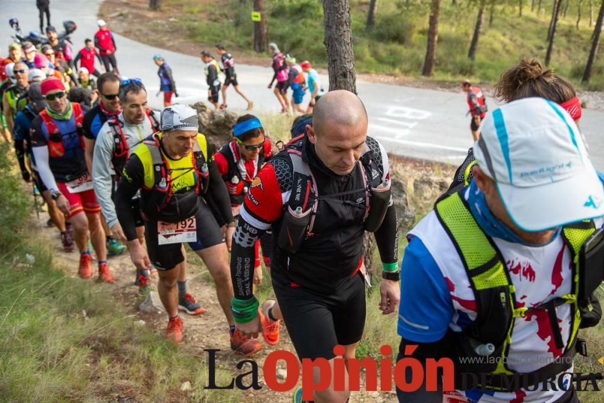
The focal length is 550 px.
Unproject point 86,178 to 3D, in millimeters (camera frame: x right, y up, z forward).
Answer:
(-2388, 255, 6059)

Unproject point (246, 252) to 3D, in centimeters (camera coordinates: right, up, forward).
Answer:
(-32, -30, 316)

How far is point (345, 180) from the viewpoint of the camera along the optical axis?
298 cm

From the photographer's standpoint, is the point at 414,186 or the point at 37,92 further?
the point at 414,186

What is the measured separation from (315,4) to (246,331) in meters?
32.1

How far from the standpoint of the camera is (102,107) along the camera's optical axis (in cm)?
547

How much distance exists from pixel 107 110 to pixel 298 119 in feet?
8.70

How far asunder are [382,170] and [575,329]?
144 cm

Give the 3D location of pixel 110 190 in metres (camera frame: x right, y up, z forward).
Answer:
(-1.73, 0.10, 4.95)

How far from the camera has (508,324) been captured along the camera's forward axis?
1812 mm

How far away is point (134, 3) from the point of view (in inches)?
1363

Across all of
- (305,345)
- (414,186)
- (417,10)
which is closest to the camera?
(305,345)

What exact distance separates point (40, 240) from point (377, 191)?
5467mm

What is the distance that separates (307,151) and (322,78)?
60.9ft

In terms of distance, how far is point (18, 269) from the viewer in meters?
5.68

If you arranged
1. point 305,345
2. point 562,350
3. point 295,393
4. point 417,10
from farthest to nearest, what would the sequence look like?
point 417,10 → point 295,393 → point 305,345 → point 562,350

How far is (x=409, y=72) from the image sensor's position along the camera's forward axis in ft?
80.2

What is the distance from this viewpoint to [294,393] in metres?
4.02

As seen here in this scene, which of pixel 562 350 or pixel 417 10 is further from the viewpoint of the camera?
pixel 417 10

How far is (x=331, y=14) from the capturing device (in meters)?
4.94

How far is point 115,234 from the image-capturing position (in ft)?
15.5

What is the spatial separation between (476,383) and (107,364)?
2903 mm
